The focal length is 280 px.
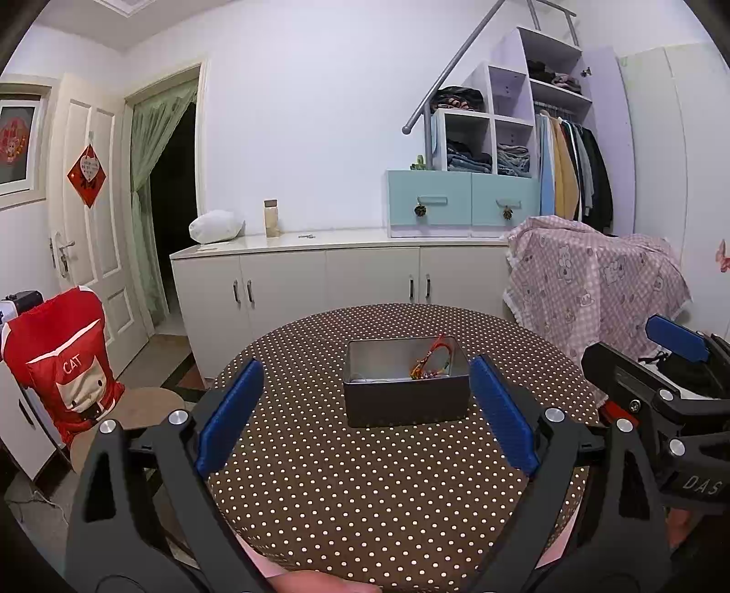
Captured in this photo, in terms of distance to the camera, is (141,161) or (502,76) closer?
(502,76)

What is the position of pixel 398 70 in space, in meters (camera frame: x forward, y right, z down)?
(1.267, 0.183, -1.207)

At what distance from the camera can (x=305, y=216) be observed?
151.6 centimetres

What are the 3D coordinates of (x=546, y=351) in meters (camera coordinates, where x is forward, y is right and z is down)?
(0.395, 0.303, 0.117)

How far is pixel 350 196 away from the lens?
1488 millimetres

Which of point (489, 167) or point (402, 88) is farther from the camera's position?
point (402, 88)

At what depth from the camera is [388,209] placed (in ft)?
3.752

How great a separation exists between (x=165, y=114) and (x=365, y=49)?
148.3cm

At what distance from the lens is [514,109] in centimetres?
114.3

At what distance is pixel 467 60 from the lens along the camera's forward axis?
1.218 meters

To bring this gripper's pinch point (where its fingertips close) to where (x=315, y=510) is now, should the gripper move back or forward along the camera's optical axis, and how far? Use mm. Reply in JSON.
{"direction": "forward", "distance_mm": 53}

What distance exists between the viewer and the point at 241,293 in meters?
1.141

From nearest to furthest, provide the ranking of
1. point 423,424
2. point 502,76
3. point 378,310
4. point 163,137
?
point 423,424 < point 378,310 < point 502,76 < point 163,137

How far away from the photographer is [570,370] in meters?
0.337

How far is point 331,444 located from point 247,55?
1968mm

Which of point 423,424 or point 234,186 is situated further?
point 234,186

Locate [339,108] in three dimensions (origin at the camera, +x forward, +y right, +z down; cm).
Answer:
(133.9, -14.9, -95.7)

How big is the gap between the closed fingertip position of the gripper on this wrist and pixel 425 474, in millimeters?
184

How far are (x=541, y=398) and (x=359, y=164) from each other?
4.629ft

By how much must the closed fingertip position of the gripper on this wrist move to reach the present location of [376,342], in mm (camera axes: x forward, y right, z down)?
(228, 12, 43)

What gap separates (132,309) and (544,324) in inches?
100.11

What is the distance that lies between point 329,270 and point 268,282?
265 mm

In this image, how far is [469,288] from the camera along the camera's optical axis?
1.144 meters

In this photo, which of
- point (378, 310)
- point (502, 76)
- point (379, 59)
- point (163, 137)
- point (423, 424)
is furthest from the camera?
point (163, 137)

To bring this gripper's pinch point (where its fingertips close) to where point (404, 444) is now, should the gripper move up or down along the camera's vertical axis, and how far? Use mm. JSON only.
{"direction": "down", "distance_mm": 138}

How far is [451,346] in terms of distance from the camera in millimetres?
359

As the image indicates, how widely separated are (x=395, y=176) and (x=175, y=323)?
217.6 centimetres
